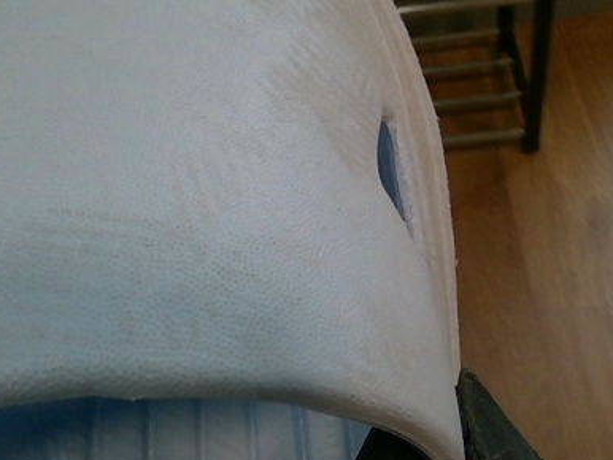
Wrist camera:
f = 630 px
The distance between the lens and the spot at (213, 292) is 2.5 in.
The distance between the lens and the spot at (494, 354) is 21.3 in.
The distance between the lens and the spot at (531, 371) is 20.7 in.
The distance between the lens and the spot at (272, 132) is 2.9 in.
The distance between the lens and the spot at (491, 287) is 22.8 in.
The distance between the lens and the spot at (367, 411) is 2.6 in.
